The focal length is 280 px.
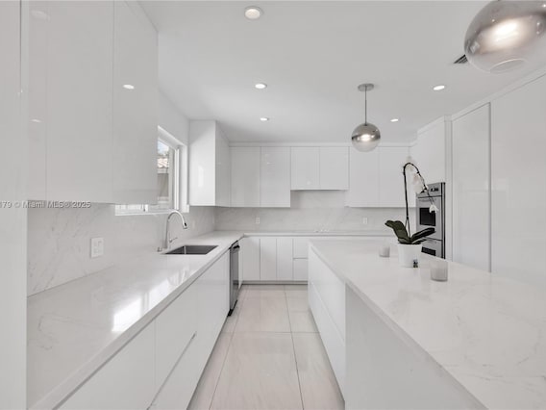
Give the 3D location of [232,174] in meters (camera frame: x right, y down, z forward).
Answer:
(-0.69, -0.52, 4.73)

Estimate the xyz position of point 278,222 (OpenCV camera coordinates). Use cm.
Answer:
(10, 33, 513)

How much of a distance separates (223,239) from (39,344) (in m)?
2.77

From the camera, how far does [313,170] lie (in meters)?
4.78

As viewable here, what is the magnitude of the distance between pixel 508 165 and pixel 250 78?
99.8 inches

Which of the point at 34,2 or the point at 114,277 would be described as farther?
the point at 114,277

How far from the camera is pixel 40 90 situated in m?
0.87

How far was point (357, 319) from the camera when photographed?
156 cm

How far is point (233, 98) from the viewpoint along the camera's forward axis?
285cm

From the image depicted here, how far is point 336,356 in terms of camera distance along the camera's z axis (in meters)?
1.85

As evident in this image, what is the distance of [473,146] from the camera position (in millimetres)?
3093

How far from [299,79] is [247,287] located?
3.19 metres

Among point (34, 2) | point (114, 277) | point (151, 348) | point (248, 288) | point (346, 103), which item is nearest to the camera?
point (34, 2)

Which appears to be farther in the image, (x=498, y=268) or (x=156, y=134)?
(x=498, y=268)

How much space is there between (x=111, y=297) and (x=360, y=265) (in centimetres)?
136

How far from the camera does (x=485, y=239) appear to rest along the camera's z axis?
2.90m

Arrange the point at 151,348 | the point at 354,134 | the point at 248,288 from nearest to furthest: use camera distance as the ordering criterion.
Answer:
the point at 151,348 < the point at 354,134 < the point at 248,288

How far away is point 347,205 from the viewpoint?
495cm

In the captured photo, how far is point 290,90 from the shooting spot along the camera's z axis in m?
2.64

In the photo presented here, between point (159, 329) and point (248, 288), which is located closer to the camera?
point (159, 329)

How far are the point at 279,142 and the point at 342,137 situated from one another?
1.06 meters

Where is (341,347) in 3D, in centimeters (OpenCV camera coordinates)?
(43, 88, 172)

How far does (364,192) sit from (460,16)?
330 cm
